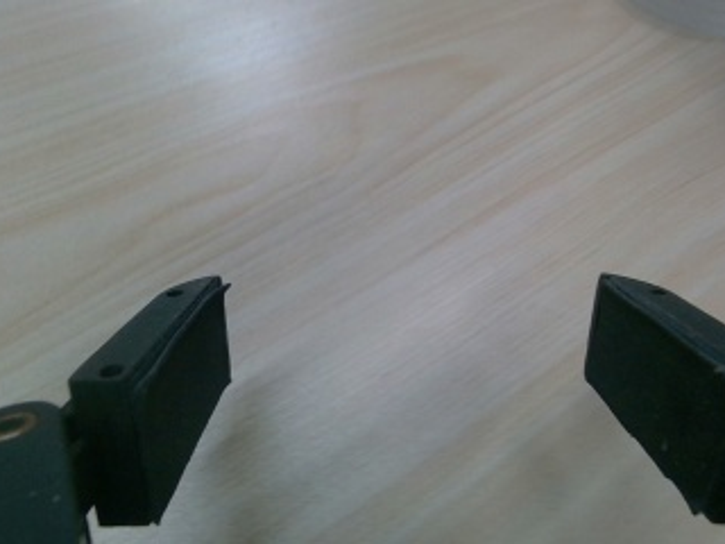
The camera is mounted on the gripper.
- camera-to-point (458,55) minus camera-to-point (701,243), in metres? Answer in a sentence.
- Point (458,55) sits 0.04 m further back.
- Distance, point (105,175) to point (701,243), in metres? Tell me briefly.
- Roughly 0.18 m.
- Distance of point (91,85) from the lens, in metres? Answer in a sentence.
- Point (91,85) sits about 0.17 m away.
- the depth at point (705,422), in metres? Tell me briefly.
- Somewhere near 0.07 m.
